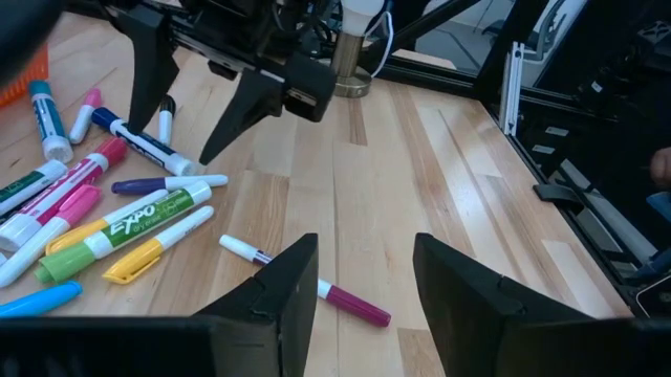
Query: The purple marker at <138, 186> vs. the magenta marker at <91, 104>: which is closer to the gripper fingertips? Answer in JSON.
Result: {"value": "purple marker"}
Query: Assuming the fingertips can cover 10 cm in a straight line, is the blue marker at <45, 300> close enough for them to reach? Answer in JSON.
Result: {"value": false}
